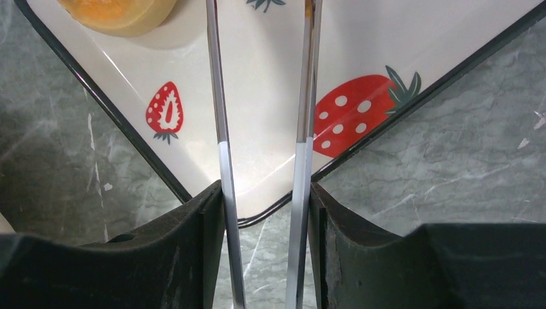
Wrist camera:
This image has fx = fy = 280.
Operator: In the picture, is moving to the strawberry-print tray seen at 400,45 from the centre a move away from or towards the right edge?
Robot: towards
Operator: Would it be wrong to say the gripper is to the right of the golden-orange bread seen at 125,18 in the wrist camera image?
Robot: no
